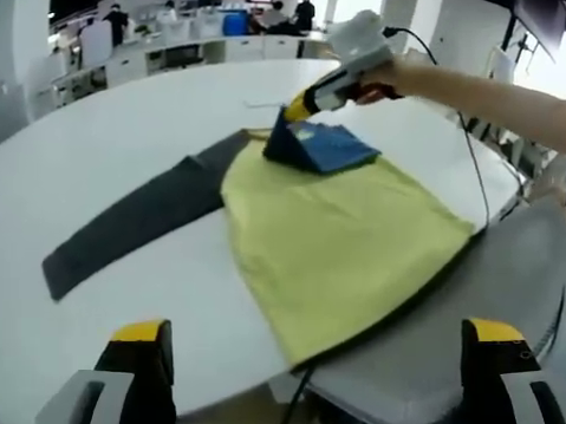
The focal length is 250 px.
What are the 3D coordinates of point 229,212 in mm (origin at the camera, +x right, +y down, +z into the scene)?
(-74, 0, 344)

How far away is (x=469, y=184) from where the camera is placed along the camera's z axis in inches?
18.23

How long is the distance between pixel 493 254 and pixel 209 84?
0.939 m

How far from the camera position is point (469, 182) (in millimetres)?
471

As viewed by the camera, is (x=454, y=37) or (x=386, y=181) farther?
(x=454, y=37)

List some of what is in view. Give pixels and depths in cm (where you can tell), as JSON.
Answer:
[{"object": "yellow template", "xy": [339, 247], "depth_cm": 31.9}, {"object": "white table", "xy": [67, 176]}, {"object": "garment", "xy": [323, 148], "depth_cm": 49.2}]

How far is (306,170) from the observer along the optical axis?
43.5 centimetres

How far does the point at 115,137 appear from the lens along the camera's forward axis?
506 mm

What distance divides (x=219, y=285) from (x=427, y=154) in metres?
0.556

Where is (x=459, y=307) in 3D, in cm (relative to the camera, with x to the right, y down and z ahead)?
(22.9, 12.8, 25.3)

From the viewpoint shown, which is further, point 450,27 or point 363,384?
point 450,27

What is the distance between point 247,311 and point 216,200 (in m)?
0.180

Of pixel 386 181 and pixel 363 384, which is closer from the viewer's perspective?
pixel 363 384

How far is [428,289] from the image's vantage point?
27.7 cm

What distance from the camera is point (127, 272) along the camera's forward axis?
0.879 feet

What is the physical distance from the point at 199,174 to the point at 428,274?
38.9cm

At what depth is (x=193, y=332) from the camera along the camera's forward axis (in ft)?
0.747

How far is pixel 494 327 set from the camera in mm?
67
